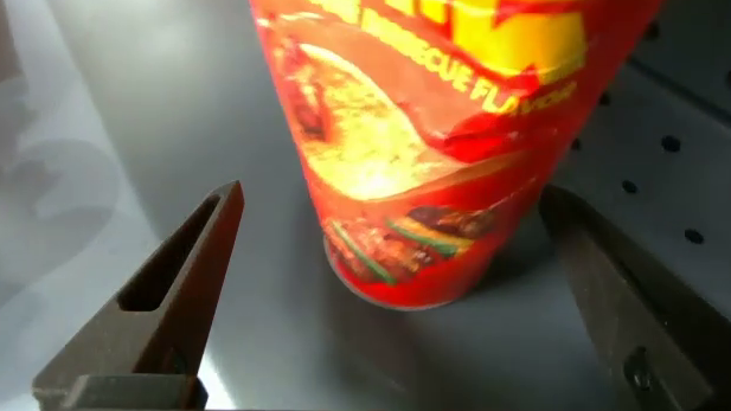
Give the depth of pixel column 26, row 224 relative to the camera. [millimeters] 198 millimeters
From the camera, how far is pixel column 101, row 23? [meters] 0.273 meters
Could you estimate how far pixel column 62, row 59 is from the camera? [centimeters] 25.8 centimeters
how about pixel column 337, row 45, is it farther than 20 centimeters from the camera No
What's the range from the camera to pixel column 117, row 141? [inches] 8.7 inches
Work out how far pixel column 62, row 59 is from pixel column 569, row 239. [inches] 12.5 inches
